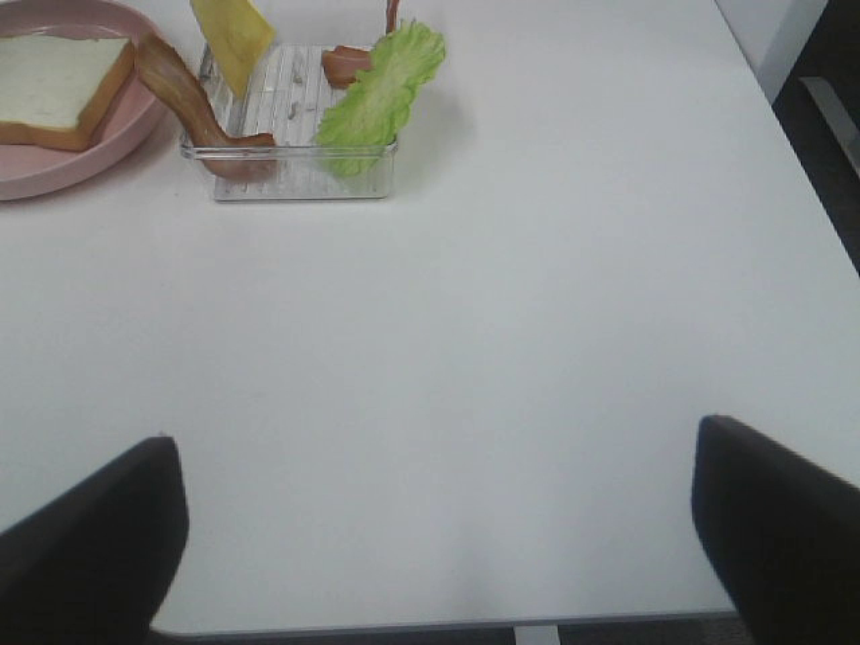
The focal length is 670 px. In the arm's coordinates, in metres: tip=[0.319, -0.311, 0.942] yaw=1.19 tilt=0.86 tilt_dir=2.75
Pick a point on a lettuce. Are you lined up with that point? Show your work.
Lettuce: at (368, 117)
Where the gripper would land if it went straight down: (410, 591)
Offset right in the image ≈ -0.030 m
Offset up in the image ≈ 0.282 m
Image right, in the arm's axes = (cos(yaw), sin(yaw)) = (cos(1.19), sin(1.19)) = (0.372, 0.928)
Image up, in the arm's axes = (-sin(yaw), cos(yaw)) = (-0.928, 0.372)
Move = offset right × image right + offset up × image up = -0.030 × (0.372, 0.928) + 0.282 × (-0.928, 0.372) = (-0.273, 0.077) m
Target = tip + move = (0.319, -0.311) + (-0.273, 0.077) = (0.046, -0.234) m
Distance to move = √((-0.273)² + 0.077²) = 0.284 m
Lined up (within 0.02 m)? 0.284 ≥ 0.02, so no
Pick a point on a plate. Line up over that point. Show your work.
Plate: at (31, 168)
Where the gripper would land if it went straight down: (410, 591)
Offset right in the image ≈ -0.254 m
Offset up in the image ≈ 0.262 m
Image right, in the arm's axes = (cos(yaw), sin(yaw)) = (cos(1.19), sin(1.19)) = (0.372, 0.928)
Image up, in the arm's axes = (-sin(yaw), cos(yaw)) = (-0.928, 0.372)
Move = offset right × image right + offset up × image up = -0.254 × (0.372, 0.928) + 0.262 × (-0.928, 0.372) = (-0.338, -0.138) m
Target = tip + move = (0.319, -0.311) + (-0.338, -0.138) = (-0.019, -0.449) m
Distance to move = √((-0.338)² + (-0.138)²) = 0.365 m
Lined up already (within 0.02 m)? 0.365 ≥ 0.02, so no
